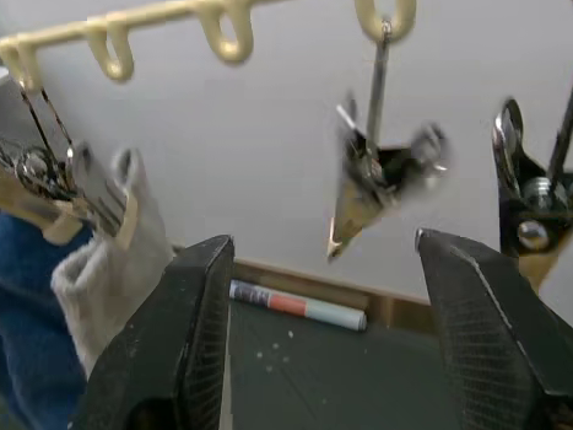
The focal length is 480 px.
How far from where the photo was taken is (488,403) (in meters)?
0.073

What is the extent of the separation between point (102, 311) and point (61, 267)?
0.023 meters

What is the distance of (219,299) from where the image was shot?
0.276 feet

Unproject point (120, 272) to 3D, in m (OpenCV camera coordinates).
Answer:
(-0.064, 0.022, 0.186)

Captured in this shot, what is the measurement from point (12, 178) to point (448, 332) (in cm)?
14.5

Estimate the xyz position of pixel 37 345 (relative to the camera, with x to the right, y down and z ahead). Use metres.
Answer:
(-0.109, 0.057, 0.210)

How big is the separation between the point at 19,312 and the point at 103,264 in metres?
0.057

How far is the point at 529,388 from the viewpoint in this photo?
0.202 feet

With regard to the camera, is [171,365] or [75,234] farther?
[75,234]

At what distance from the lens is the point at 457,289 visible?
3.40 inches

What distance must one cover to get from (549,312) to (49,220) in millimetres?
166

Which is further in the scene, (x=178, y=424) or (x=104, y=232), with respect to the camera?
(x=104, y=232)

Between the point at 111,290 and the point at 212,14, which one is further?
the point at 111,290

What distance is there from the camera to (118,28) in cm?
14.2

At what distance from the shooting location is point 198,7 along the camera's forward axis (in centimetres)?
12.8

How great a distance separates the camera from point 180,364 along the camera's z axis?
64mm

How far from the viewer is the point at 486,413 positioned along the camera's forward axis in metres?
0.073
